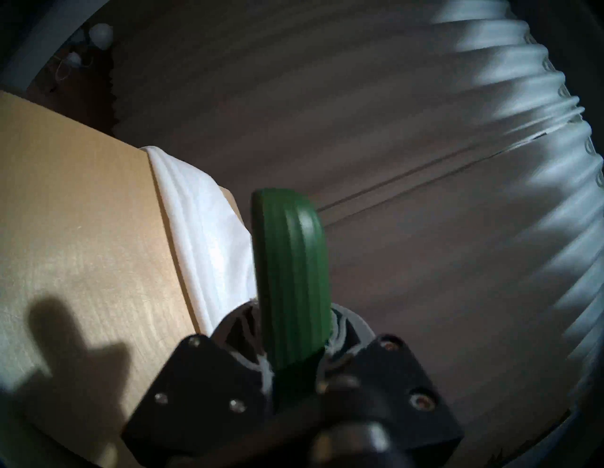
The point at <184, 306> is how far from the camera?
(a) 8.3in
(b) 15.1in
a
Quick check: how far is the point at <184, 306> from the point at <199, 56>?
(a) 55.3in
(b) 86.8in
(c) 22.4in
(d) 35.2in
a
What distance separates the point at <361, 161> from the camera?
(a) 39.4in
(b) 23.6in
a
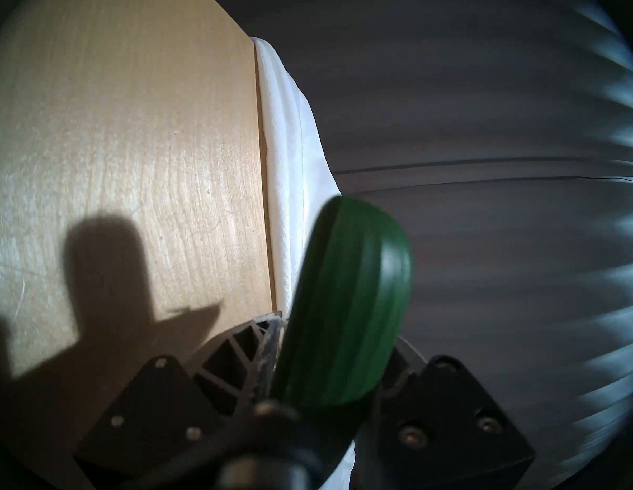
The point at <496, 34> is how far from the camera?
(a) 29.4in
(b) 48.0in
(c) 18.0in
(d) 78.4in
a
Quick check: how far is the point at <529, 210> from the point at <375, 85>?
(a) 59.4in
(b) 41.7in
(c) 29.3in
c
What distance separates the point at <529, 210> from the camera?
(a) 68.2in
(b) 34.7in
b
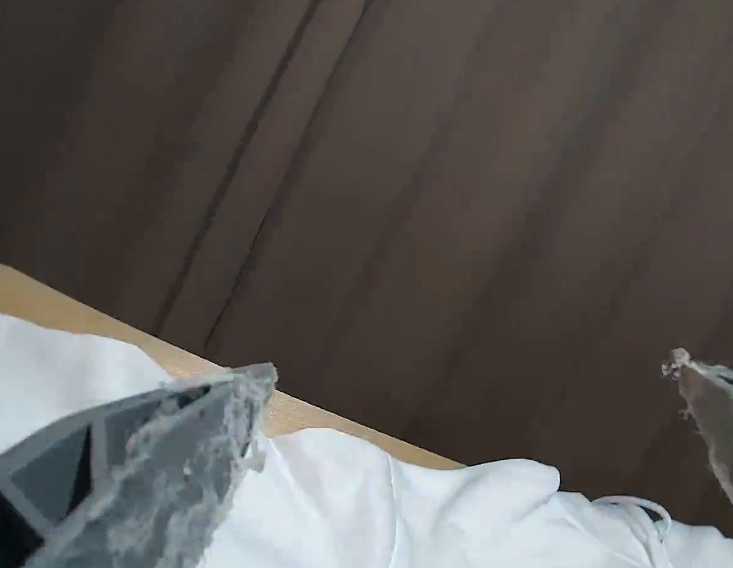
The point at <565, 1> is how far from the camera?
(a) 58.2in
(b) 37.1in
b
Quick check: how far is the point at <386, 129> from the point at <189, 14>?
(a) 57.9in
(b) 7.0in
(c) 14.1in
(d) 28.6in
c
What distance separates the point at <571, 253> from the camera?
(a) 41.9in
(b) 82.8in
a
